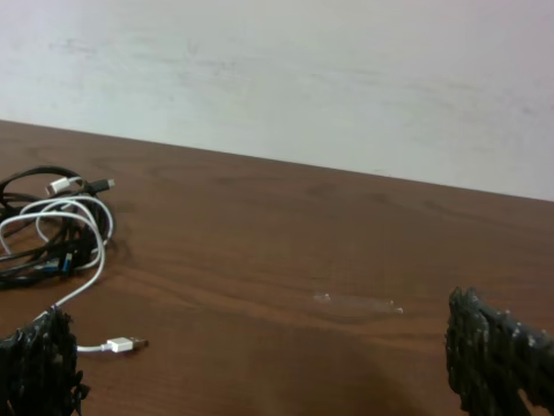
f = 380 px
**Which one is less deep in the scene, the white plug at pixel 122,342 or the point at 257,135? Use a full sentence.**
Of the two, the white plug at pixel 122,342 and the point at 257,135, the one nearest the camera is the white plug at pixel 122,342.

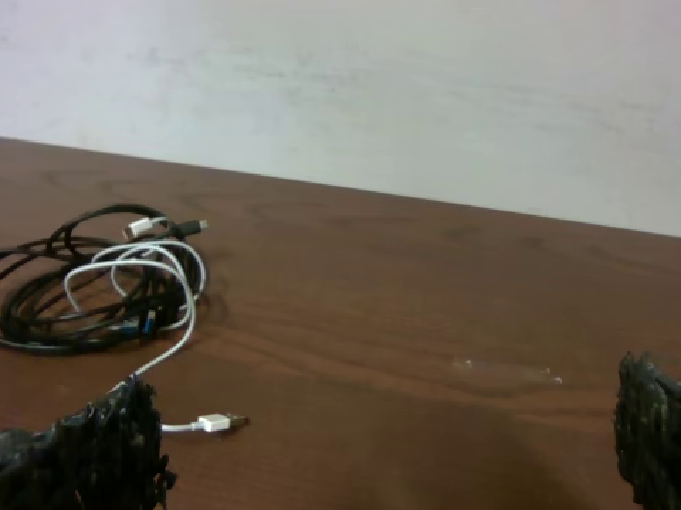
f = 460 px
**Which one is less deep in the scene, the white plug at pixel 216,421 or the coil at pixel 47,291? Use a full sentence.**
Of the two, the white plug at pixel 216,421 and the coil at pixel 47,291, the one nearest the camera is the white plug.

